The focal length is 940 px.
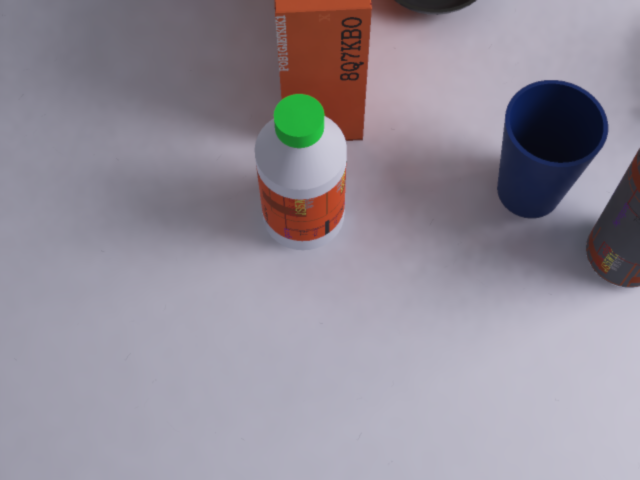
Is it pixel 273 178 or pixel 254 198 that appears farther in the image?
pixel 254 198

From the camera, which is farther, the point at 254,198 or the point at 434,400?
the point at 254,198

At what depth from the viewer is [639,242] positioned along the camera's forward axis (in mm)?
583

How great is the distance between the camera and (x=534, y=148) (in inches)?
26.30

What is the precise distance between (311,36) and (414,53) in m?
0.169

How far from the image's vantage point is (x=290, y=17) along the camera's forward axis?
0.565 metres

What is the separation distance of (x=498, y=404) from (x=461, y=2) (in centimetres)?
32.1

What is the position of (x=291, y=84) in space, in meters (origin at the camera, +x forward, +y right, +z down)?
(0.627, -0.019, -0.104)

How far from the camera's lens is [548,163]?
584 mm

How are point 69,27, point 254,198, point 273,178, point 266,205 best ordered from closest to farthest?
point 273,178 < point 266,205 < point 254,198 < point 69,27

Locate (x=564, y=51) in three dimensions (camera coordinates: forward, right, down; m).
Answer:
(0.731, 0.190, -0.146)

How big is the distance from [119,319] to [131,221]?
0.074 m

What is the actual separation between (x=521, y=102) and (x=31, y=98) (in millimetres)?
365

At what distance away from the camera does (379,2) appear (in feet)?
2.470

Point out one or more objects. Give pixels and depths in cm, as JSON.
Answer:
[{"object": "cup", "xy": [550, 136], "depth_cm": 65.3}]

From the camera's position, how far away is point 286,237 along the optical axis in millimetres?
645

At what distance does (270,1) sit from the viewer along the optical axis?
2.473 ft

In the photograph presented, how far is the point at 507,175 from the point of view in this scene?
2.075 ft
